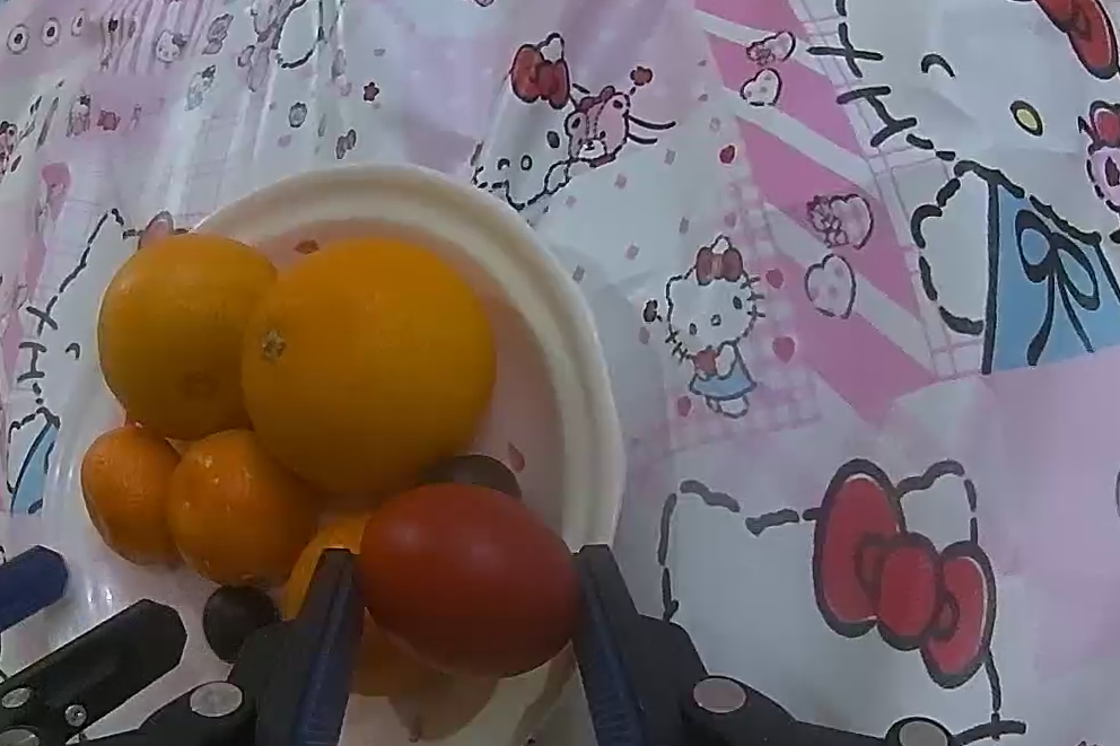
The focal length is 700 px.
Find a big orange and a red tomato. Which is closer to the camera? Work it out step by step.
Big orange: at (367, 371), depth: about 14.8 cm
Red tomato: at (462, 570), depth: about 10.6 cm
Compare the depths: 10.6 < 14.8
Answer: red tomato
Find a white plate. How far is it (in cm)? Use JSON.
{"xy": [549, 422], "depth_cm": 16.0}
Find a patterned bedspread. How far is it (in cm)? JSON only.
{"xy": [913, 31], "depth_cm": 12.7}
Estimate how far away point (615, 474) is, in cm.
13.6
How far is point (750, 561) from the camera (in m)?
0.126
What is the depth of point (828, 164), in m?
0.134
